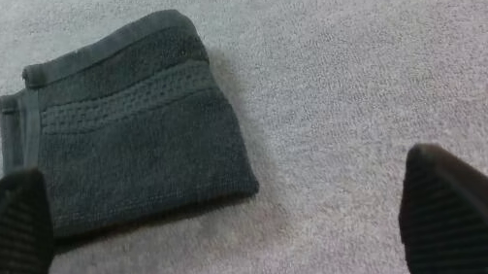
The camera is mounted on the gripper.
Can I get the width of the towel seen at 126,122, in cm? 14.1
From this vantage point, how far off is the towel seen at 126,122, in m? 0.357
